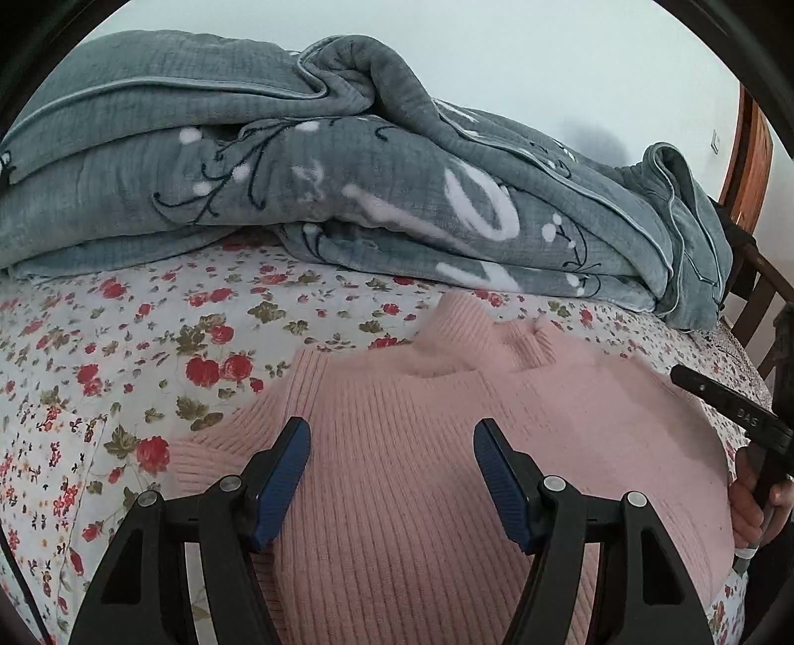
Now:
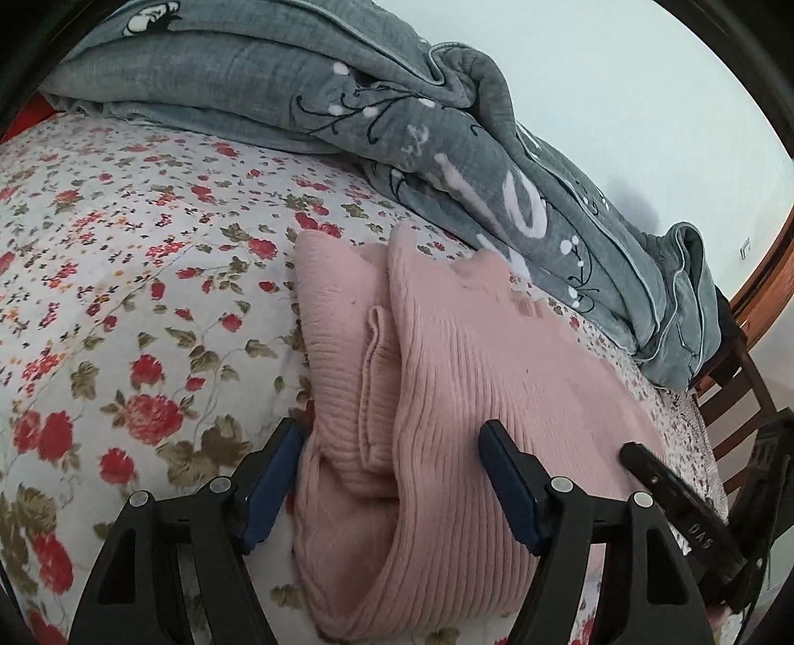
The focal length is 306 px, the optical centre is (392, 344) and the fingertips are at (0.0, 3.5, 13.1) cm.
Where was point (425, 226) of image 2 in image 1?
[366, 285]
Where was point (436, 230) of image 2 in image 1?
[382, 282]
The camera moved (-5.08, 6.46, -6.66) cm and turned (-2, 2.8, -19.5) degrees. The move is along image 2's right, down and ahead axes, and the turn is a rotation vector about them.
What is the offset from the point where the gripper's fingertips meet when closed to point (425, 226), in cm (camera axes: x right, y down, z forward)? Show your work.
In image 1: (366, 285)
Lens distortion: small
Without the rotation = (366, 285) rotated by (2, -2.8, 19.5) degrees = (374, 266)
Disparity in x = 374 - 425 = -51 px
Pixels from centre = 374 - 392 = -18 px
Depth = (focal length * move right - pixels from centre * move ahead) / disparity = (306 * (-5.08) - (-18) * (-6.66)) / (-51) = (-1554.48 - 119.88) / (-51) = -1674.36 / (-51) = 32.8 cm
Right of the camera ≈ 3.7 cm
Down from the camera ≈ -13.4 cm
Offset = (right, down, depth) - fingertips = (3.7, -13.4, 32.8) - (0.0, 3.5, 13.1) = (3.7, -16.9, 19.7) cm
Between the fingers? no
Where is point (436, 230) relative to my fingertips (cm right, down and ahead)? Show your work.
In image 1: (382, 282)
Lens distortion: small
Without the rotation = (382, 282) rotated by (2, -2.8, 19.5) degrees = (390, 269)
Disparity in x = 390 - 436 = -46 px
Pixels from centre = 390 - 392 = -2 px
Depth = (focal length * move right - pixels from centre * move ahead) / disparity = (306 * (-5.08) - (-2) * (-6.66)) / (-46) = (-1554.48 - 13.32) / (-46) = -1567.8 / (-46) = 34.1 cm
Right of the camera ≈ 5.2 cm
Down from the camera ≈ -13.5 cm
Offset = (right, down, depth) - fingertips = (5.2, -13.5, 34.1) - (0.0, 3.5, 13.1) = (5.2, -17.0, 21.0) cm
Between the fingers? no
